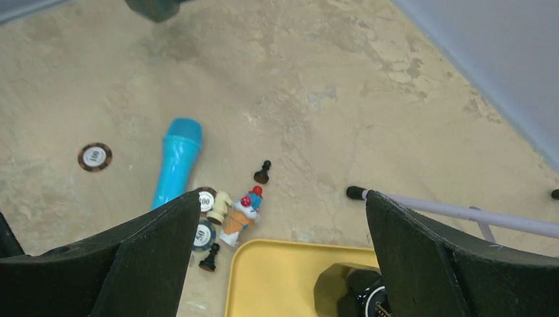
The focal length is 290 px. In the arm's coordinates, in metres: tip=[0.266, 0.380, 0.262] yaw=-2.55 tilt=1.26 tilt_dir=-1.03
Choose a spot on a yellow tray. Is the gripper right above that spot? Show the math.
Yellow tray: pixel (290, 277)
Going straight down, the gripper lands at: (251, 262)
Gap right in the image ≈ 0.050 m
Gap up in the image ≈ -0.017 m
Image right, in the arm's axes = (cos(yaw), sin(yaw)) = (cos(-2.55), sin(-2.55)) = (-0.830, -0.558)
Image up, in the arm's axes = (-sin(yaw), cos(yaw)) = (0.558, -0.830)
Move = gap right × image right + gap up × image up = 0.050 × (-0.830, -0.558) + (-0.017) × (0.558, -0.830) = (-0.051, -0.014) m
Goal = tip + move = (0.266, 0.380) + (-0.051, -0.014) = (0.215, 0.366) m
Length of the move = √((-0.051)² + (-0.014)²) = 0.053 m
Lined up (within 0.02 m)? 0.053 ≥ 0.02, so no
